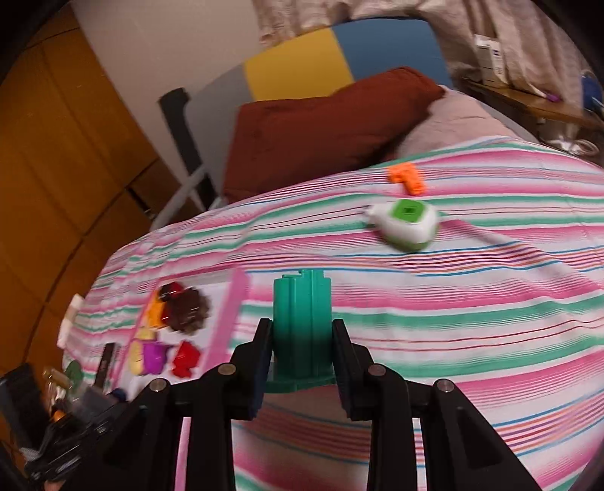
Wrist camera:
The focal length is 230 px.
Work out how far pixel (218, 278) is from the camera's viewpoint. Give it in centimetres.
Its depth is about 29.9 centimetres.
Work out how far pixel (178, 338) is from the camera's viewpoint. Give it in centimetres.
Its depth is about 26.8 centimetres.
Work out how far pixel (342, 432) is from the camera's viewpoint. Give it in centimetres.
Its depth is about 14.2 centimetres.
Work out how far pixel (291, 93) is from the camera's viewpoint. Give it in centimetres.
Its depth is about 68.5 centimetres.
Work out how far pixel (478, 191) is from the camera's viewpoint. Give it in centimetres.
Its depth is about 23.9 centimetres.
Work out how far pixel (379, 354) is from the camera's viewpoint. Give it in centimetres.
Its depth is about 17.5 centimetres.
